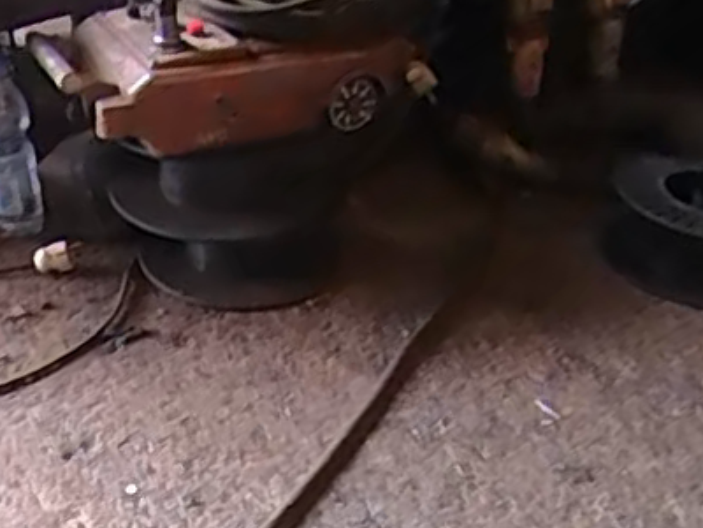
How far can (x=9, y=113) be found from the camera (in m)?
1.29

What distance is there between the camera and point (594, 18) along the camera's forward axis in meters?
1.60

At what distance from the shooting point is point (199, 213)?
4.082 ft

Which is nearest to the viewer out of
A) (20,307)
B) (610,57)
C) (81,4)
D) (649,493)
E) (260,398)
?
(649,493)

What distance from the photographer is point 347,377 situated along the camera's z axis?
112.6 centimetres

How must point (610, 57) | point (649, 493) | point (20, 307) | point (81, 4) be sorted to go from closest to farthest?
point (649, 493) < point (20, 307) < point (81, 4) < point (610, 57)

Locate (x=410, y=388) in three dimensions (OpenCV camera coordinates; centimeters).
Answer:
(6.4, 13.6, 111.2)

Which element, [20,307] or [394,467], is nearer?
[394,467]

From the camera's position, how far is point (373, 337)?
120.7 cm

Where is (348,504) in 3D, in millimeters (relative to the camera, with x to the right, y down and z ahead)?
(-3, 225, 947)

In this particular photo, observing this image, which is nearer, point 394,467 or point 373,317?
point 394,467

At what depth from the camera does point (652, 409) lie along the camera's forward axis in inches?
42.55

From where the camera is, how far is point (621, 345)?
1.21 meters

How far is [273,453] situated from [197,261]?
1.154 feet

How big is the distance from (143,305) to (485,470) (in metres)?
0.47

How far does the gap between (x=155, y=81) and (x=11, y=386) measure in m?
0.36

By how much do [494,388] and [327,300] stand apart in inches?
9.81

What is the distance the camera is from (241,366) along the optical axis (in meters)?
1.14

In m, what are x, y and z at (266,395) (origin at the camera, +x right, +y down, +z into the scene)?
(-0.093, 0.142, 1.092)

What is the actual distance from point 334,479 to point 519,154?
79.9cm

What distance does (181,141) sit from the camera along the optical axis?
3.609ft

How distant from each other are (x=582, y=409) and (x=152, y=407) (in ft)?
1.50

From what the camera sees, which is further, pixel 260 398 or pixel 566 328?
pixel 566 328
